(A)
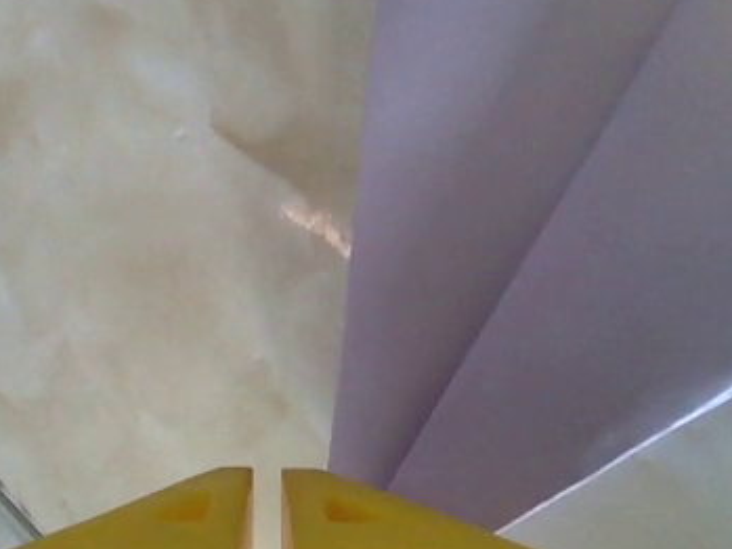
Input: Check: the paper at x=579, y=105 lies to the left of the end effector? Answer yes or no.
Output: No
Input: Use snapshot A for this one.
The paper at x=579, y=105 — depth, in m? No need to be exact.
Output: Estimated at 0.09 m.
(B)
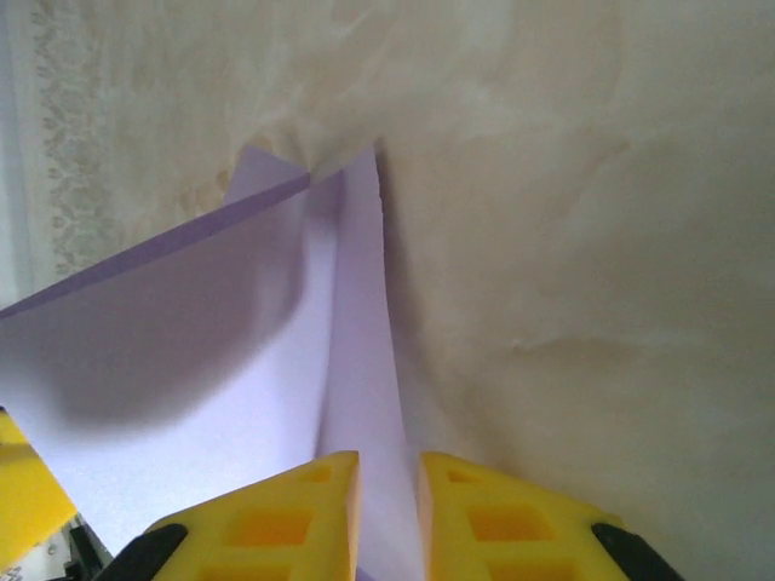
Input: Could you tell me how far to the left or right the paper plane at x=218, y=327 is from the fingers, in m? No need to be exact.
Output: Close to 0.04 m left.
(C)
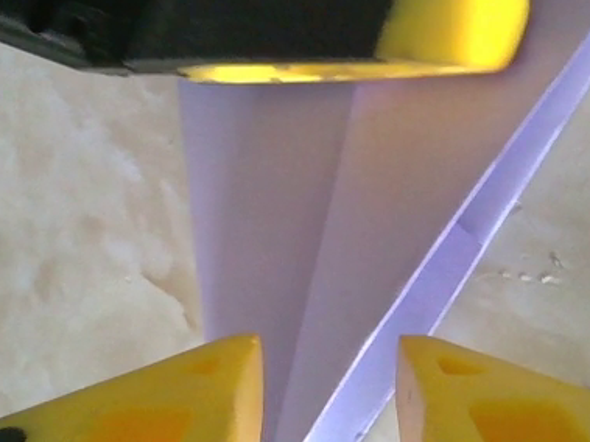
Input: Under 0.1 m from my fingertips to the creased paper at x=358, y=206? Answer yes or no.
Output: Yes
